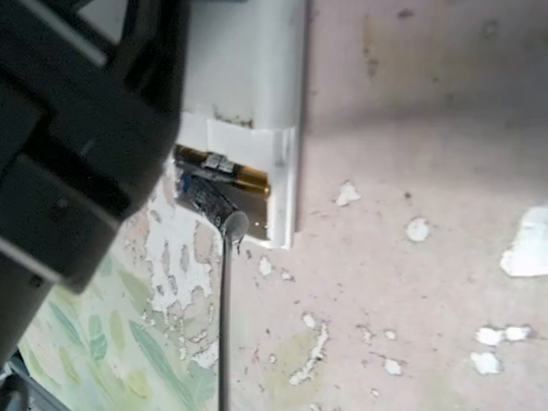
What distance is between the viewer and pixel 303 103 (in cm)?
15.2

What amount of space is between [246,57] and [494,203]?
78 mm

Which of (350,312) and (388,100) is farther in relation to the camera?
(350,312)

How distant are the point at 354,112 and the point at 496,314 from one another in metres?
0.064

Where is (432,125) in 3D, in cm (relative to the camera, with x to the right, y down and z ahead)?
(3.8, -1.7, 13.0)

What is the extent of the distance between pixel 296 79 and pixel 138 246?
13.2cm

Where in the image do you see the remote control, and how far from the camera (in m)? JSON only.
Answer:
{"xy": [271, 79], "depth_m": 0.150}

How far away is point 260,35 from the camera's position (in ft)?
0.482

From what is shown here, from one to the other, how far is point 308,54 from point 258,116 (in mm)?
22

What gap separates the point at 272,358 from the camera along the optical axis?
0.201 m

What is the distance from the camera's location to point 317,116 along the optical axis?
5.93 inches

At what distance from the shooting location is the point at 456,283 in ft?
0.452

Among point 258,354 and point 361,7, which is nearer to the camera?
point 361,7

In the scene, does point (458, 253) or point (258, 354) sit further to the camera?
point (258, 354)

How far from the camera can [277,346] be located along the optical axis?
196 millimetres

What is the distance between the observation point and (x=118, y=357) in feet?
1.026

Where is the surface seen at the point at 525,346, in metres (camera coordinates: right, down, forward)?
(0.066, 0.036, 0.131)

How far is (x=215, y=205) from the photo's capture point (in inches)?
7.16
